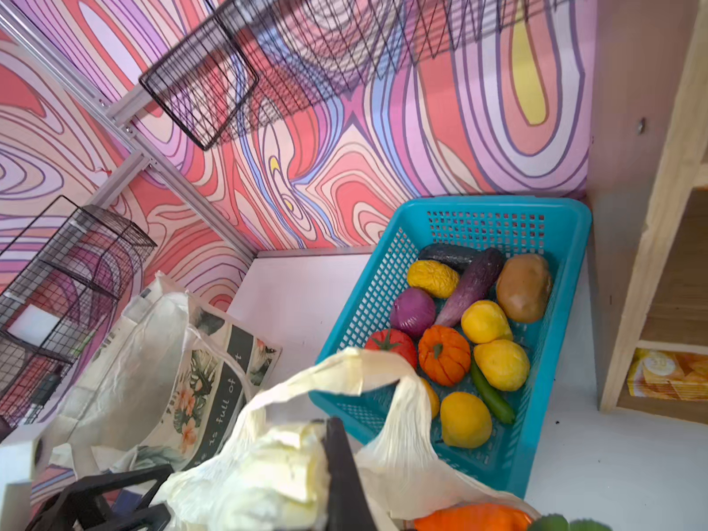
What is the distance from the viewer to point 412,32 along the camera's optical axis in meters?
0.366

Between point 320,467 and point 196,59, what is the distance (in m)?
0.560

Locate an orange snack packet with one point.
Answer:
(696, 375)

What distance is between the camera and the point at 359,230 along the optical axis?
67.7cm

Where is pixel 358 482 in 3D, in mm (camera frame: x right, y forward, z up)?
(1, 67, -46)

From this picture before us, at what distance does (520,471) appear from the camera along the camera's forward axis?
0.891 ft

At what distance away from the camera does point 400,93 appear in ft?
1.397

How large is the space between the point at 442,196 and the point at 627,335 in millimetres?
350

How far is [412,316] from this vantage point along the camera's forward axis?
1.511 ft

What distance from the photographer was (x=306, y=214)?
2.292ft

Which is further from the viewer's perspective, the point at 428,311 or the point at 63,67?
the point at 63,67

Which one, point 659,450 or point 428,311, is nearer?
point 659,450

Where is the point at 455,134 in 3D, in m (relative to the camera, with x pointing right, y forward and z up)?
(0.145, 0.446, 0.178)

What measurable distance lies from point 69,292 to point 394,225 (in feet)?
2.129

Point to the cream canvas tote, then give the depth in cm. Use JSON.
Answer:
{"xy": [158, 368], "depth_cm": 52.1}

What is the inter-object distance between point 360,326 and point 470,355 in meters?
0.160

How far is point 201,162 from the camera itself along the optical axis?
672 millimetres

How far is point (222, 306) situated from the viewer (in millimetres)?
850

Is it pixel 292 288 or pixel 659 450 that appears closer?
pixel 659 450
